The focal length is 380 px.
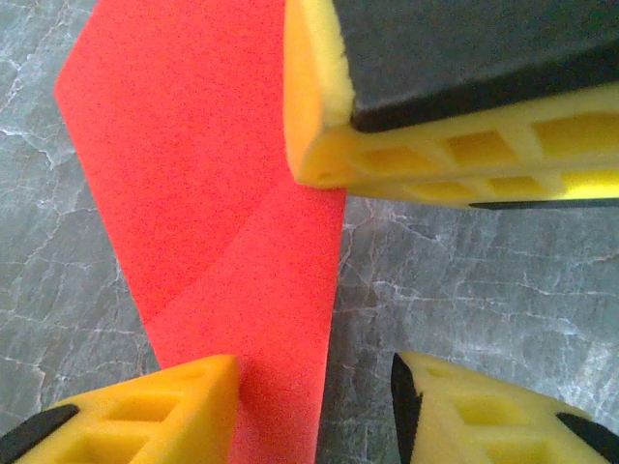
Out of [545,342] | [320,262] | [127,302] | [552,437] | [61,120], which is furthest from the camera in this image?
[61,120]

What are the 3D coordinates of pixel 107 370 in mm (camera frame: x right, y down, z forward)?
(-67, 47, 128)

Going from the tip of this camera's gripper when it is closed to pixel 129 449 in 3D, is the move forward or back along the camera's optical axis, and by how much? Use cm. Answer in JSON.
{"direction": "back", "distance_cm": 3.4}

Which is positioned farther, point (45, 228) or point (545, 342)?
point (45, 228)

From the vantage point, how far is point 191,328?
0.354 feet

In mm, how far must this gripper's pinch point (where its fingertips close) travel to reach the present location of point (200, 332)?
34

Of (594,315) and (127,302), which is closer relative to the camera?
(594,315)

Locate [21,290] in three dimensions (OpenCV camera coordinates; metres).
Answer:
(-0.107, 0.022, 0.142)

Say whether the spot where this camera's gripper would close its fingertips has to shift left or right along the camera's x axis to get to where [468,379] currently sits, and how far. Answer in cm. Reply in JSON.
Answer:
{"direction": "right", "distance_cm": 3.1}

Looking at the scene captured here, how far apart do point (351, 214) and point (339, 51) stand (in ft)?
0.30

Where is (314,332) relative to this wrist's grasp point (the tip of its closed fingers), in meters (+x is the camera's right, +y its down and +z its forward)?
(0.001, -0.010, 0.002)

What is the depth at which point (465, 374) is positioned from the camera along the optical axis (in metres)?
0.08

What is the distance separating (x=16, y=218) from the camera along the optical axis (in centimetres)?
15.2

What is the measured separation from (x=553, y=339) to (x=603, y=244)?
0.04 meters

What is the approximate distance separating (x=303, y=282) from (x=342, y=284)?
3.5 centimetres

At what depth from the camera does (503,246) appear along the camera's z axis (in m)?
0.12

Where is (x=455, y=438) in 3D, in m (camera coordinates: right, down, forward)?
(0.022, 0.030, 0.056)

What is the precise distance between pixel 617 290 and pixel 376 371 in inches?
3.08

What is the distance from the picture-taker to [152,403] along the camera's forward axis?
0.237 ft

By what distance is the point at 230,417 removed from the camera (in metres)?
0.09

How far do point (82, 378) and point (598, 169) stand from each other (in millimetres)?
151

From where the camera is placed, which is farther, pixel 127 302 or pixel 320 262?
pixel 127 302

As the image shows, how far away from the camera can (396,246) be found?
5.08 inches

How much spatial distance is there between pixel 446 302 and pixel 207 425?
82mm

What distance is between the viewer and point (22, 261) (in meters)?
0.15

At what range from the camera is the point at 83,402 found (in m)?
0.07

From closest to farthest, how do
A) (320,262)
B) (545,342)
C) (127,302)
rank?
(320,262) < (545,342) < (127,302)
